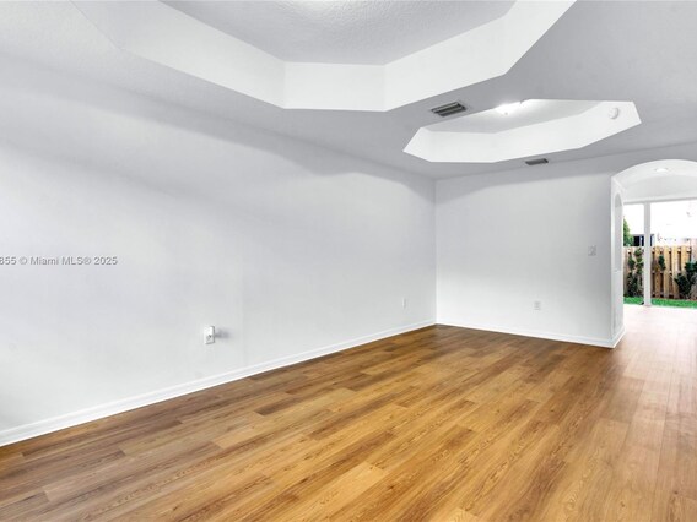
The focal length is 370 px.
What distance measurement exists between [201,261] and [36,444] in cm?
158

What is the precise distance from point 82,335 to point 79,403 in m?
0.47

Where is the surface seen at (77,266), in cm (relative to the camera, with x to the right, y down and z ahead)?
(-186, 4, 256)

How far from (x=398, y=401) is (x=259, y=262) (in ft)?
5.91

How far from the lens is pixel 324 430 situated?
7.97 ft

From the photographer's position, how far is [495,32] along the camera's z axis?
8.03 ft

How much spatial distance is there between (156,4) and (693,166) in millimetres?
5627

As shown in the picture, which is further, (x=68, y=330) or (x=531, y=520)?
(x=68, y=330)

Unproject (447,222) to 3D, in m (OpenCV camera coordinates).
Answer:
(1.58, -0.62, 5.89)

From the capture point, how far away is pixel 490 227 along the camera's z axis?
544 cm

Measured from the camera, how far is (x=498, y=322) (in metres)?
5.36

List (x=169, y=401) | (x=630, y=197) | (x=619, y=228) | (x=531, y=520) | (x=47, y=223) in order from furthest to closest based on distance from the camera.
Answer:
1. (x=630, y=197)
2. (x=619, y=228)
3. (x=169, y=401)
4. (x=47, y=223)
5. (x=531, y=520)

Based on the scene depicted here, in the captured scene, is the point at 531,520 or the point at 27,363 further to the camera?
the point at 27,363

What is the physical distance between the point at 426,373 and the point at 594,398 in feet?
4.45

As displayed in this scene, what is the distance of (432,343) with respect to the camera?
4657 mm

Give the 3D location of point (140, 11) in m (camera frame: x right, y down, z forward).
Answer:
(-1.26, -1.51, 2.25)

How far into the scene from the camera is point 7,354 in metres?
2.30

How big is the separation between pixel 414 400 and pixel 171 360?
6.49 ft

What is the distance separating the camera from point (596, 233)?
4.52 metres

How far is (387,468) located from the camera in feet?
6.50

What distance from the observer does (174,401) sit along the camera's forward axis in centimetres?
293

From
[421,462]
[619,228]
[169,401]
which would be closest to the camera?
[421,462]

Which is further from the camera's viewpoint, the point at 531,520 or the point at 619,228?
the point at 619,228
